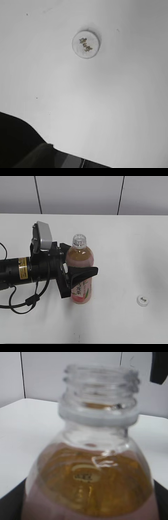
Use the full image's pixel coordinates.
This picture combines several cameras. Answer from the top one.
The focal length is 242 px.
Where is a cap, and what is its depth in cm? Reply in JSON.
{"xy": [86, 44], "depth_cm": 26.1}
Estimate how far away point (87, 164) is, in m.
1.129
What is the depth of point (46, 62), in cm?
27.5
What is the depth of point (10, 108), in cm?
28.9
